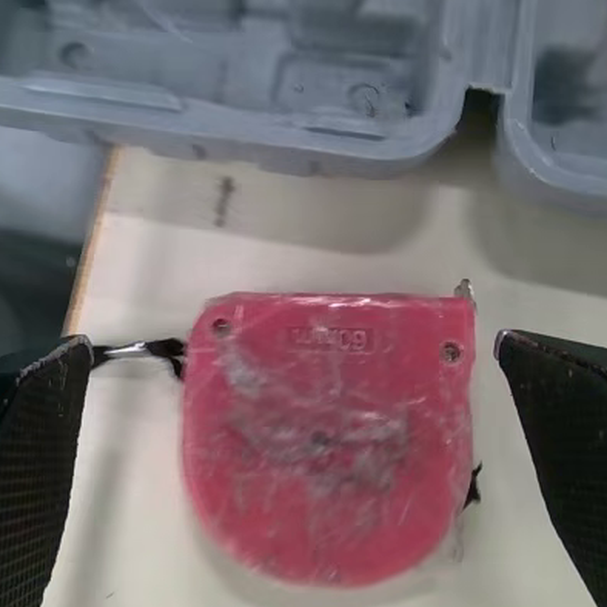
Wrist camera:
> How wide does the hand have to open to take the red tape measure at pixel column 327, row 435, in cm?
about 5.5 centimetres
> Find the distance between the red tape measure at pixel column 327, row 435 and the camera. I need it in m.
about 0.116 metres
